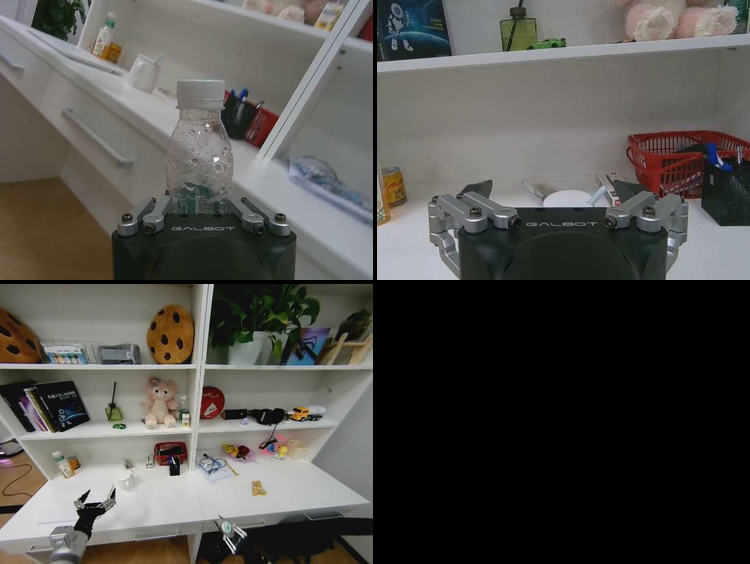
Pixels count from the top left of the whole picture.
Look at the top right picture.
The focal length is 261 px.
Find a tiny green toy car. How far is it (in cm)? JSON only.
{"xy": [547, 43], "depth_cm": 50.9}
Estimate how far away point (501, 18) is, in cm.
66.8
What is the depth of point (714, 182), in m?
0.493
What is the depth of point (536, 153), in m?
0.744
